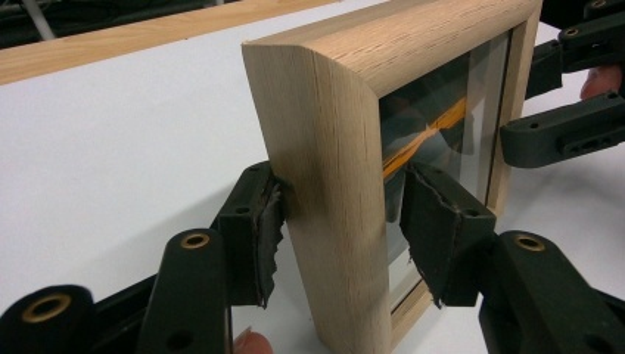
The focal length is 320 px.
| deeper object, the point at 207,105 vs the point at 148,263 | the point at 207,105 |
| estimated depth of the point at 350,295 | 0.088 m |
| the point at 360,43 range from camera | 0.066 m |
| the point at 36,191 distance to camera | 0.169 m |
